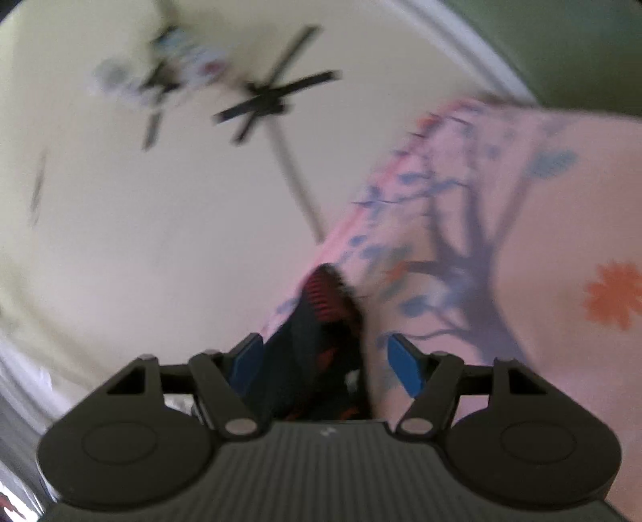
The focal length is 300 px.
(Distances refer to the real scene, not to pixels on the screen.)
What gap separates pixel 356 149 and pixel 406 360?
422 millimetres

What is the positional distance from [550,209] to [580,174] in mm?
34

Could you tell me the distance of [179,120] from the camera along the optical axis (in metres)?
0.431

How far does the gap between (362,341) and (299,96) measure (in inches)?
15.24

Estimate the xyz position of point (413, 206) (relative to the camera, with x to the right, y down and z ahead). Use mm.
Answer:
(96, -73, 338)

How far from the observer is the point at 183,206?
50.9 centimetres

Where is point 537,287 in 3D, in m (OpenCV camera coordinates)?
(0.108, 0.010, 0.130)

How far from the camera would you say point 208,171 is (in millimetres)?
478

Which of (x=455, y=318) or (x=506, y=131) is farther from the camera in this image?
(x=506, y=131)

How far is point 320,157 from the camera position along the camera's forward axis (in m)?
0.469

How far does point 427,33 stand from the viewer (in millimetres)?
346

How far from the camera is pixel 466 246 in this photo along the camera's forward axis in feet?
0.675

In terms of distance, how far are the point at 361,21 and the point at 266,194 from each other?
0.344 meters

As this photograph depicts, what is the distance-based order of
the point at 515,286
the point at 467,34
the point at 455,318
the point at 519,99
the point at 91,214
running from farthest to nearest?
the point at 91,214 > the point at 519,99 > the point at 467,34 > the point at 455,318 > the point at 515,286

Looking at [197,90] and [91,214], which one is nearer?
[197,90]

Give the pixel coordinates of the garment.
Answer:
[317,361]

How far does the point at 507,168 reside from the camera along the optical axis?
0.685ft

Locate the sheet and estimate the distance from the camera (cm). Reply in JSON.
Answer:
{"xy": [541, 225], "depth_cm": 14.9}

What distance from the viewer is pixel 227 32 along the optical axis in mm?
359
